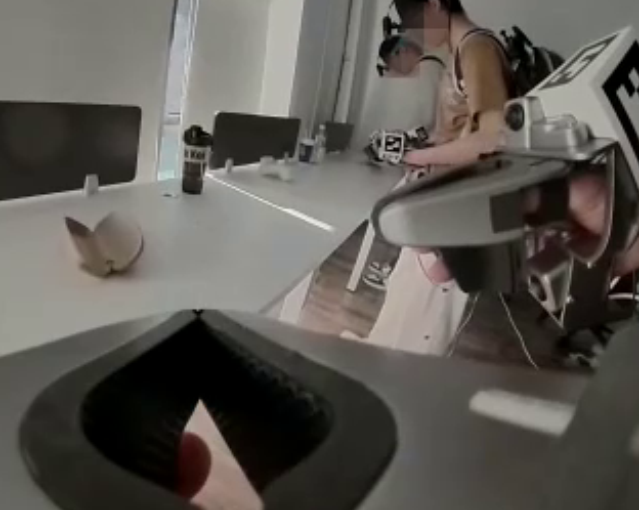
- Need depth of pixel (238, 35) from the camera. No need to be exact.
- 49 inches
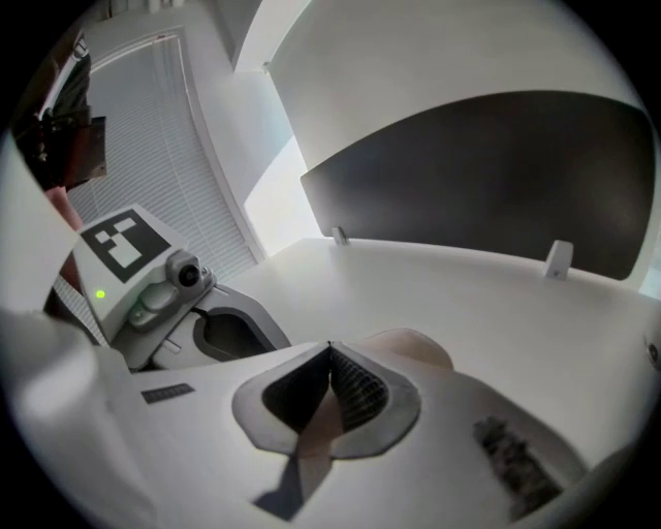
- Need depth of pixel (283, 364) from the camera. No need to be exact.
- 3 inches
